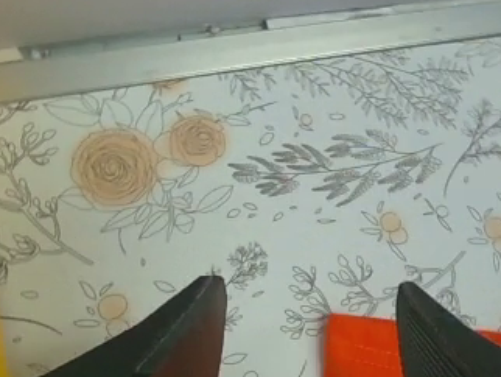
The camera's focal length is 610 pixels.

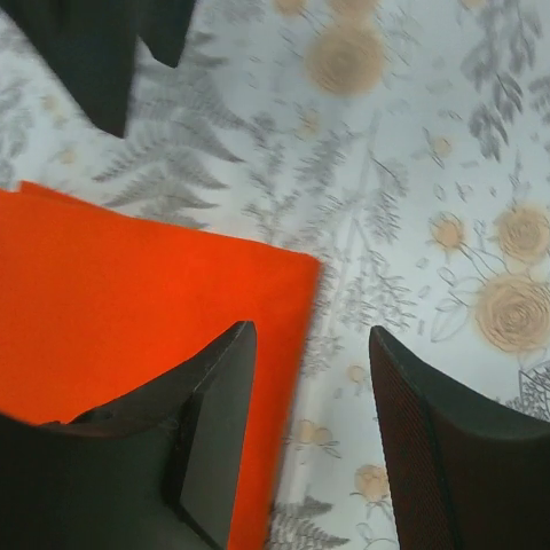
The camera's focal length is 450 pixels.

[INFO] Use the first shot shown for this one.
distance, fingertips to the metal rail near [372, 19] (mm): 231
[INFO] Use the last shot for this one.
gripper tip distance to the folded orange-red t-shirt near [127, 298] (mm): 141
